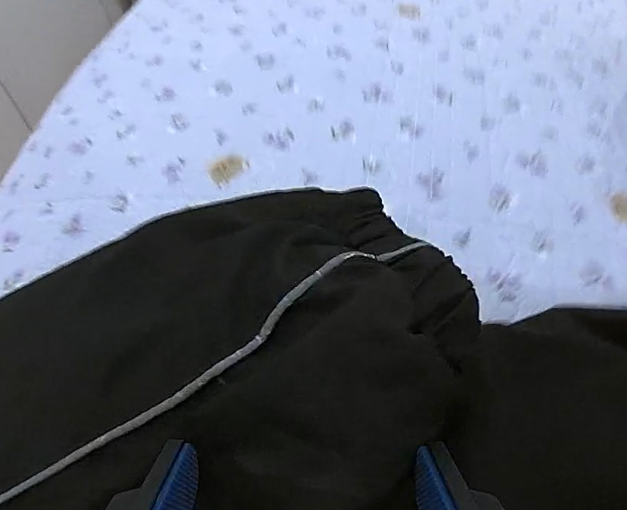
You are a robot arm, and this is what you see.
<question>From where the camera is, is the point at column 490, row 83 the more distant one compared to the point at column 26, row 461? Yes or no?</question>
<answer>Yes</answer>
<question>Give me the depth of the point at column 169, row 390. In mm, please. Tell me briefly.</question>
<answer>The depth is 134 mm.</answer>
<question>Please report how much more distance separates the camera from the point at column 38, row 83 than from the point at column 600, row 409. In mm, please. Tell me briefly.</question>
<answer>The point at column 38, row 83 is farther by 979 mm.</answer>
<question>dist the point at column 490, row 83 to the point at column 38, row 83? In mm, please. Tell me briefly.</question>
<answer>It's about 1272 mm.</answer>
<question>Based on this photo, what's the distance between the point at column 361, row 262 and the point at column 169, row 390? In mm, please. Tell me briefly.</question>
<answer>Just about 72 mm.</answer>
